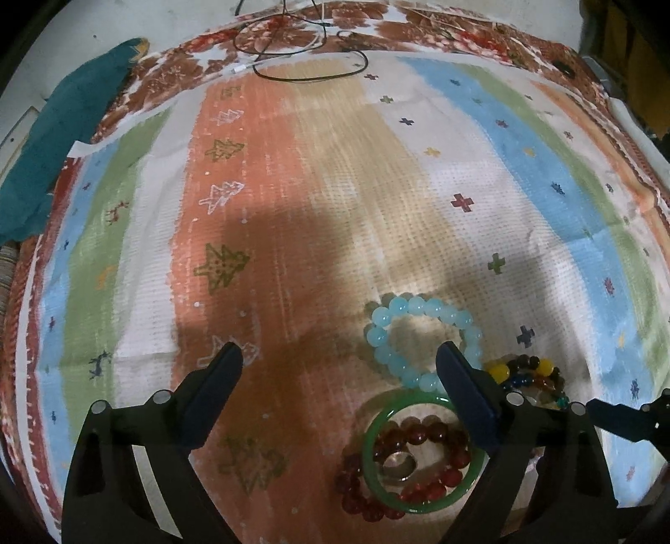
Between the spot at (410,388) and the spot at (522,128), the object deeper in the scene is the spot at (522,128).
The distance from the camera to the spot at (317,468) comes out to 11.2 cm.
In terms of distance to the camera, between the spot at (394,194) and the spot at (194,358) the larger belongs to the spot at (394,194).
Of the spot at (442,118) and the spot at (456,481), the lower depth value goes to the spot at (456,481).
